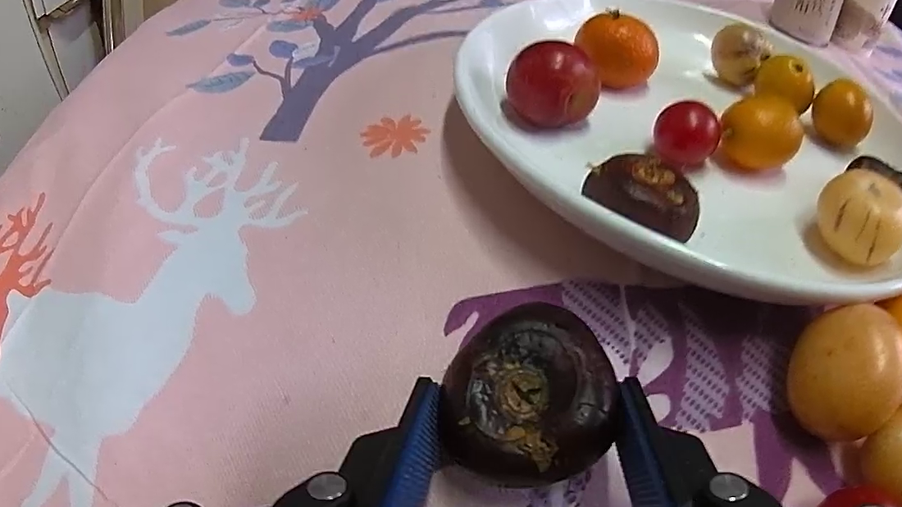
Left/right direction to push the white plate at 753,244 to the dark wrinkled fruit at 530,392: left.
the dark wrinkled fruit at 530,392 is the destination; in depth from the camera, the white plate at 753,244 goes closer
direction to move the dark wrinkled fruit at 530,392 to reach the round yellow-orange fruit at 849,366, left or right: right
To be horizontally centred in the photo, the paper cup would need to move left.
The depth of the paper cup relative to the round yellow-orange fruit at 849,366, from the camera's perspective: farther.
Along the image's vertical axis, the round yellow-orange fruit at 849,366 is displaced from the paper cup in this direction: down.
